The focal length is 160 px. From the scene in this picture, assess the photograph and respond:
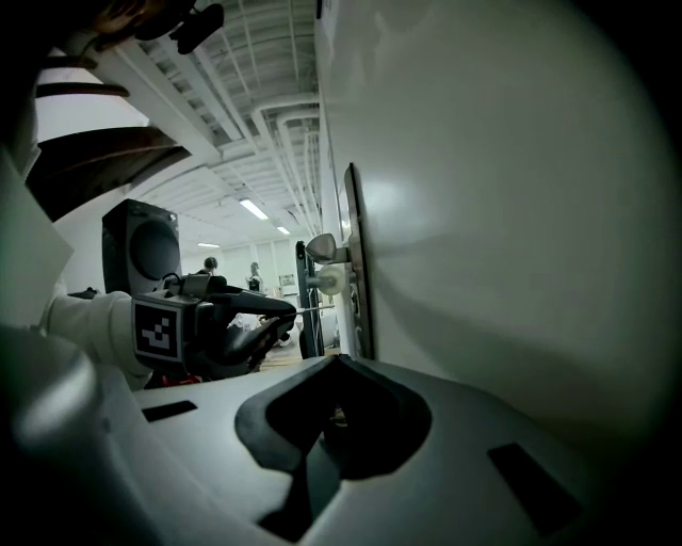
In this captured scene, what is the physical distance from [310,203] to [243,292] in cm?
330.4

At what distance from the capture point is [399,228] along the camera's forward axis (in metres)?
0.116

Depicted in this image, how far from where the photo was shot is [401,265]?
122 mm

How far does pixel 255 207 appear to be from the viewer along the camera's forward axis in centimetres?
269.9

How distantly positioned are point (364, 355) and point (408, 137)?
0.266m

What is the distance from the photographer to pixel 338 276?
0.639m

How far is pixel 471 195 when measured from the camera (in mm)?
50

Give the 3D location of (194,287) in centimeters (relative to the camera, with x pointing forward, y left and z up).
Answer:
(14.9, 16.6, -1.3)

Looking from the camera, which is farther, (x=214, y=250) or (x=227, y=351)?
(x=214, y=250)

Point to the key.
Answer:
(303, 310)

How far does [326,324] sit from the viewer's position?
2.409 meters

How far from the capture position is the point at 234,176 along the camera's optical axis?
202.7 centimetres

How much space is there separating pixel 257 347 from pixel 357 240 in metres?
0.180

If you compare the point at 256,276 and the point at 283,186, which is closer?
the point at 283,186

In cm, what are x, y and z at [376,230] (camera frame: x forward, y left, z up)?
(16.2, -3.9, 4.7)

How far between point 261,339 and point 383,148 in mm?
226

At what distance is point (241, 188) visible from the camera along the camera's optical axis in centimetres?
241.6

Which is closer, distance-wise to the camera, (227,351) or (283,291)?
(227,351)
